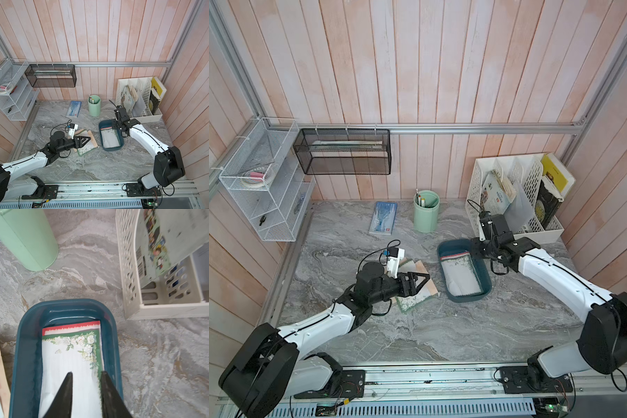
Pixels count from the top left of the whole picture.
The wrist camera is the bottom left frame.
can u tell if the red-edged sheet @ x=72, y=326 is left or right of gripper left
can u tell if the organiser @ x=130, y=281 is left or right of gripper right
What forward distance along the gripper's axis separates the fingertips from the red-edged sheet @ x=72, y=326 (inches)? 5.7in
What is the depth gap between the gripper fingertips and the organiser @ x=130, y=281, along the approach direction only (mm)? 151mm
